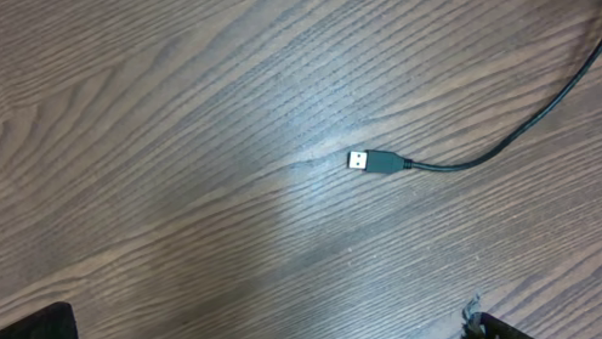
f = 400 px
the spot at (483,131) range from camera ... 12.3 inches
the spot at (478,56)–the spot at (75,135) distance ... 12.4 inches
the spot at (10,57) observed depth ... 11.5 inches
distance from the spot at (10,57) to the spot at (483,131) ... 14.5 inches
